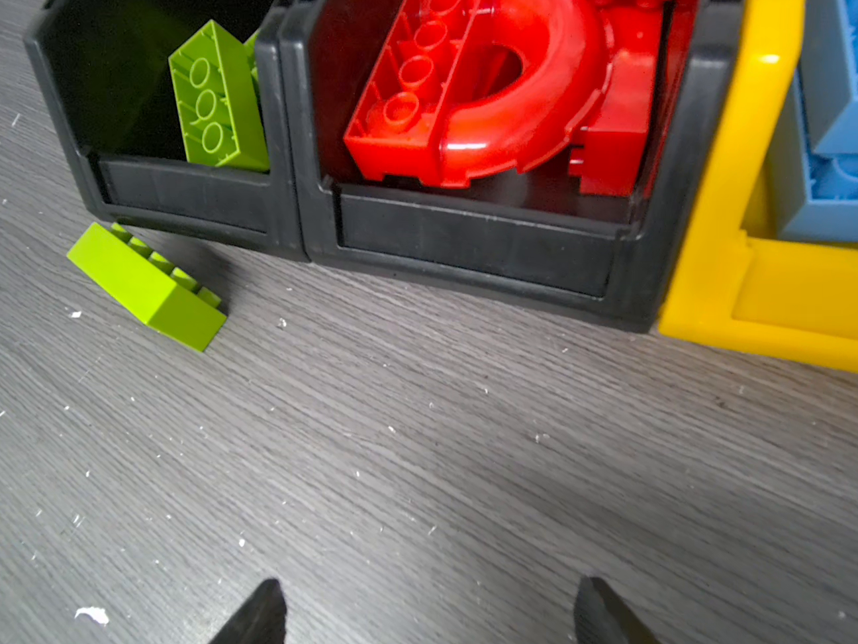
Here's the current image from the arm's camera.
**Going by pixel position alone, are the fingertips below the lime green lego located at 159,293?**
yes

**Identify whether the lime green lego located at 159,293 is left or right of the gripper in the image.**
left

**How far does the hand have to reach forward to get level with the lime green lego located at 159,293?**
105 millimeters

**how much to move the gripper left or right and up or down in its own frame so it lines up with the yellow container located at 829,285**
98 millimeters right; 51 millimeters up

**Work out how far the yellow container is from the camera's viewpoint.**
109 millimeters

